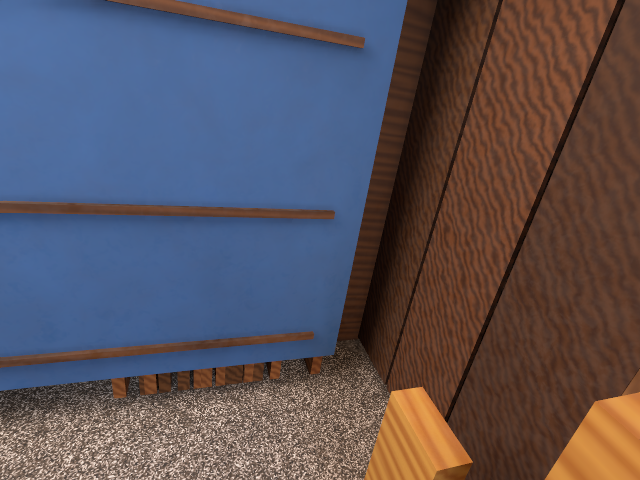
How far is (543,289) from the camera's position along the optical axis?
41.26 inches

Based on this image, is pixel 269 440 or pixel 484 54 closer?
pixel 484 54

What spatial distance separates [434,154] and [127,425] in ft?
5.672

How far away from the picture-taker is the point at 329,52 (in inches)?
46.11

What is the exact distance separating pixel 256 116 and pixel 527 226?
3.022 ft

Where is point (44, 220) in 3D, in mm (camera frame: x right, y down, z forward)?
(-868, -61, 1149)

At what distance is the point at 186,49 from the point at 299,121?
39.6 centimetres

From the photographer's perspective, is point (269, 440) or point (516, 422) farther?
point (269, 440)

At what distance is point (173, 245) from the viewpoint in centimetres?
130.7

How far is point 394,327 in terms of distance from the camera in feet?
6.023

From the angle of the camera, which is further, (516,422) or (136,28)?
(516,422)

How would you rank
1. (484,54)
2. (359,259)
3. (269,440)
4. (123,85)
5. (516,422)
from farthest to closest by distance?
(359,259)
(269,440)
(484,54)
(516,422)
(123,85)

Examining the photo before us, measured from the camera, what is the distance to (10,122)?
1.013 m

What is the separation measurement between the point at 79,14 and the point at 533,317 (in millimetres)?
1510

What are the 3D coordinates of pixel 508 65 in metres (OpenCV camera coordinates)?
(0.603, -0.559, 1.166)

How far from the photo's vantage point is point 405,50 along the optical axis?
156.4 centimetres

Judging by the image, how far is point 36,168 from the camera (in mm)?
1080

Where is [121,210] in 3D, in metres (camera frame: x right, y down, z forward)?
(-0.644, -0.096, 1.183)

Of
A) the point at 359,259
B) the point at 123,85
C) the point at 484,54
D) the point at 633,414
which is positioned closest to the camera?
the point at 633,414

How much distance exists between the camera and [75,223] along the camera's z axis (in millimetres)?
1179

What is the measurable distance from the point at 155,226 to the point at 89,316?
0.435 m

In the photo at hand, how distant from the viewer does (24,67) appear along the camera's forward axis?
969mm

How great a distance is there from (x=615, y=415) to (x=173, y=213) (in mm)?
1206
